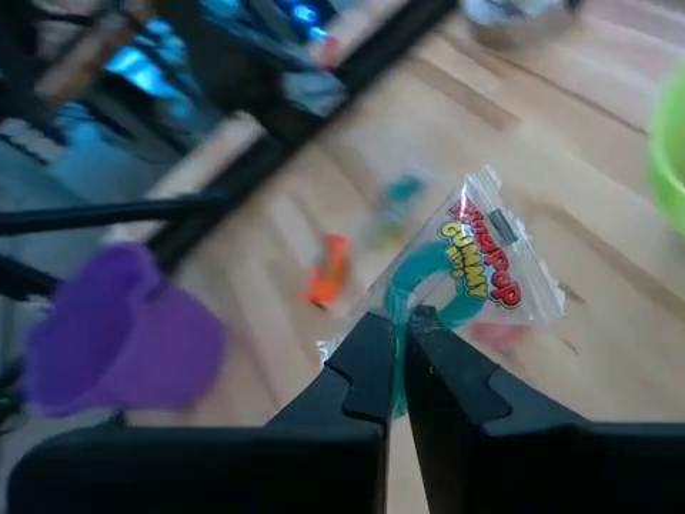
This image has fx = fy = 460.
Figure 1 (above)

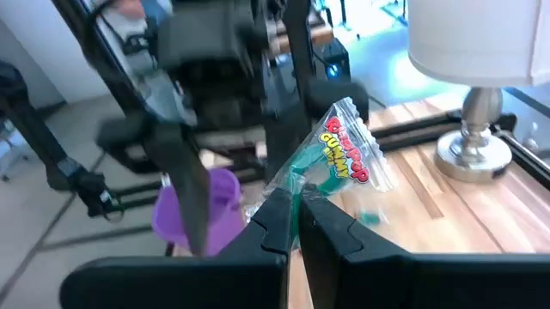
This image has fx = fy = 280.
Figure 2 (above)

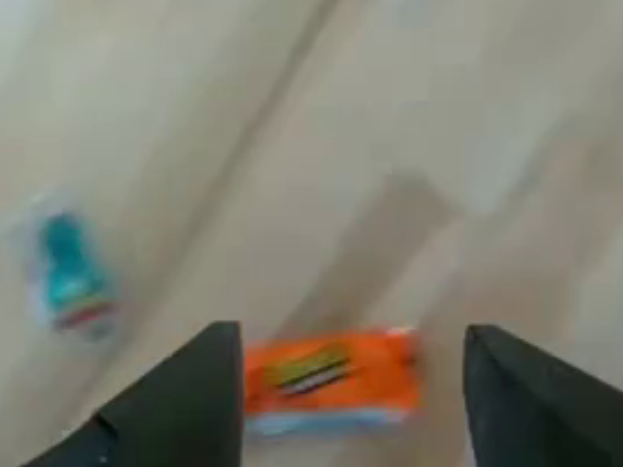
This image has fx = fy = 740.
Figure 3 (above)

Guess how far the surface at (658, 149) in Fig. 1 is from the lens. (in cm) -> 24.4cm
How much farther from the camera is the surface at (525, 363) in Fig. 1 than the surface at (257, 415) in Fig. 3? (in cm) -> 5.2cm
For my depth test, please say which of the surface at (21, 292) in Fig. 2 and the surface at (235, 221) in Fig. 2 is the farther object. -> The surface at (21, 292) in Fig. 2
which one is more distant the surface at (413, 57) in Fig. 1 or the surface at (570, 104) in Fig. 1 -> The surface at (413, 57) in Fig. 1
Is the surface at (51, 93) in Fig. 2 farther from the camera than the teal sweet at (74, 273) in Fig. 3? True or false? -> True
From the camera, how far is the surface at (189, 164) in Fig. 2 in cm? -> 18.3cm
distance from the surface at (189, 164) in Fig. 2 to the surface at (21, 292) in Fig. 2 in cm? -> 235.2cm
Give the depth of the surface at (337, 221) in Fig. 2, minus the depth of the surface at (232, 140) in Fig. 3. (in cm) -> -23.4cm
